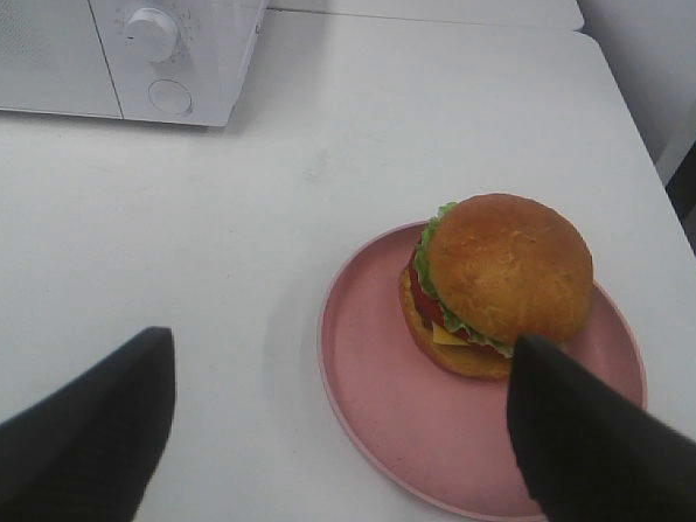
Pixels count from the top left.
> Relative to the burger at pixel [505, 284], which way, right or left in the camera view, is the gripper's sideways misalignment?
Left.
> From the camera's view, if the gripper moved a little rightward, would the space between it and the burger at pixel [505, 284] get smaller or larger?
Smaller.
